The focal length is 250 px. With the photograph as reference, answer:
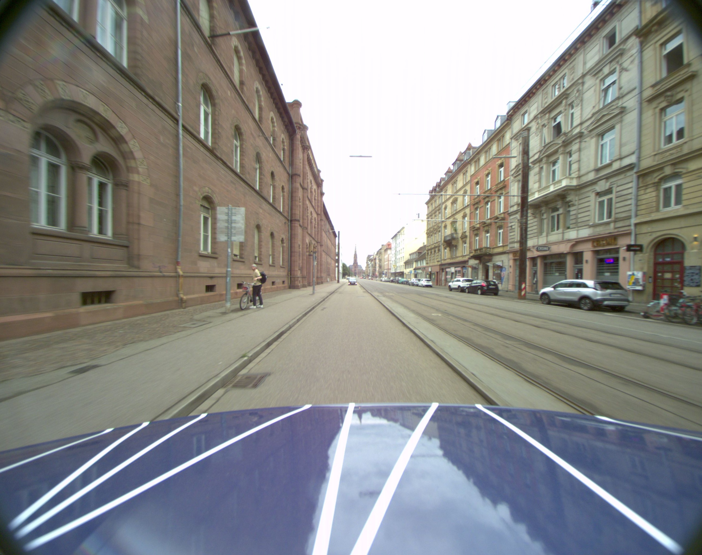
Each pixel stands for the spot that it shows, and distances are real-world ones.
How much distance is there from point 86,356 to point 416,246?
3169 inches

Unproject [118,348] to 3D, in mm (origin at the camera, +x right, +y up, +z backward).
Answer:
(-4781, -1394, -5042)

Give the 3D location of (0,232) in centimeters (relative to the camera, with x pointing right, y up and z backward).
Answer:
(-687, 94, -482)

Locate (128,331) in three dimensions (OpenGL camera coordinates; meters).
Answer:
(-5.77, -1.32, -6.35)

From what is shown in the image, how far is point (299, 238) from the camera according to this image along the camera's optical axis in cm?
2826

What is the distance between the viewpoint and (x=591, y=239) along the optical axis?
16.9m

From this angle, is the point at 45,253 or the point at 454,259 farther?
the point at 454,259

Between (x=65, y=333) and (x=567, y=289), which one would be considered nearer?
(x=65, y=333)

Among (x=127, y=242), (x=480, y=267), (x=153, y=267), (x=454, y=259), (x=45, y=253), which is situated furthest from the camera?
(x=454, y=259)

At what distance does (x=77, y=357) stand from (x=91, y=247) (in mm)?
3859

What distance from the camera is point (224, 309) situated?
10840mm

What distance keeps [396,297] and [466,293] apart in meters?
10.1

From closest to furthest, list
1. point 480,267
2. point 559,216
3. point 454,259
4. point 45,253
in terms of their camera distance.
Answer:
point 45,253
point 559,216
point 480,267
point 454,259

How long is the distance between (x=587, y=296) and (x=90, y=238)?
66.0 ft

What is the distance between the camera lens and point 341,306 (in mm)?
13990

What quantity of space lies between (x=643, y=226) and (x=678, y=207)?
1.51 m

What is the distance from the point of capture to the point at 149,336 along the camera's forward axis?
597cm

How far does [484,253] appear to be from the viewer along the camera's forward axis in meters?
29.2

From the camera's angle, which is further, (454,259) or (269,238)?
(454,259)

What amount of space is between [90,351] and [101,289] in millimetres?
2692

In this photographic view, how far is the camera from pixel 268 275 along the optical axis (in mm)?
19785

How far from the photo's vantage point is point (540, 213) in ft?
71.7

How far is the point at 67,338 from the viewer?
5620 mm
